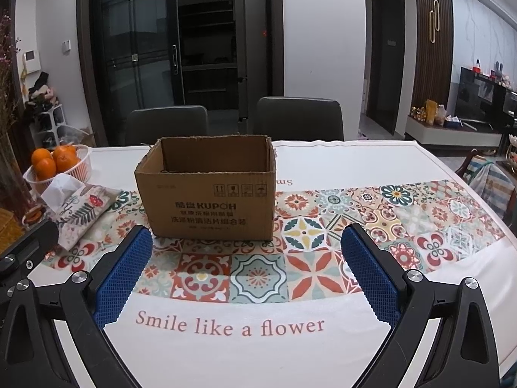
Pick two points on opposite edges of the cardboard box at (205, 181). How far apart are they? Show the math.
True size: about 20.6 cm
Edge pixels: (205, 137), (205, 239)
Apparent size = 239 - 137 = 102 px
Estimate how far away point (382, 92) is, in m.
2.958
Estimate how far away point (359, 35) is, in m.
1.320
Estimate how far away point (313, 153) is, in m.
0.732
